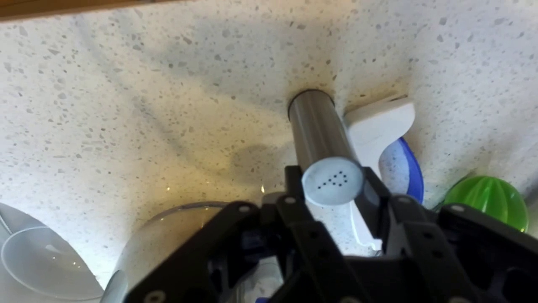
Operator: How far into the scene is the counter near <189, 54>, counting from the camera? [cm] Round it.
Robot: Roughly 20 centimeters.
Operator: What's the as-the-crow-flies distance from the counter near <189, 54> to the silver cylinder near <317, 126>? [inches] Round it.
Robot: The distance is about 4 inches.
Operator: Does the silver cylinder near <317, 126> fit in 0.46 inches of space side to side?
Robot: no
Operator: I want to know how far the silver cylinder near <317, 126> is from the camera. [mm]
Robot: That's 174 millimeters.
